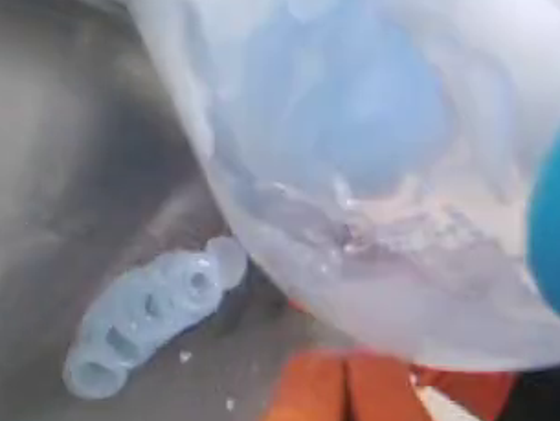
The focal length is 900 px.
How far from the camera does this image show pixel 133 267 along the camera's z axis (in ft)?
0.874

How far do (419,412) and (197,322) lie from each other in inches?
6.95

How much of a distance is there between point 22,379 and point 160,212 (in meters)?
0.059

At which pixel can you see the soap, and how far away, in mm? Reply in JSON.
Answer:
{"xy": [147, 315], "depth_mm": 267}

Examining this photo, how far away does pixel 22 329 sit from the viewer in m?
0.261

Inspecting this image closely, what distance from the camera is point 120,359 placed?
266 millimetres

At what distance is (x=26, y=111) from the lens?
257 millimetres

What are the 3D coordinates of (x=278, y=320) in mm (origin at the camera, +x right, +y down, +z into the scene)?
(0, 33, 276)

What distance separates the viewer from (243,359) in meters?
0.274

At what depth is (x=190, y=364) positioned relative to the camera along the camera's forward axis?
0.271 metres

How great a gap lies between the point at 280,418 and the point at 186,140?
0.583 feet

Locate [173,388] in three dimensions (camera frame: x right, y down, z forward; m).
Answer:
(-0.031, 0.052, 0.270)

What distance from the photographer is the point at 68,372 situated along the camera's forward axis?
0.263 metres

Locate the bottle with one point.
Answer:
[458, 59]

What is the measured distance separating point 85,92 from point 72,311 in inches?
2.44

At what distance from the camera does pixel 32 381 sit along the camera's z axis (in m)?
0.261
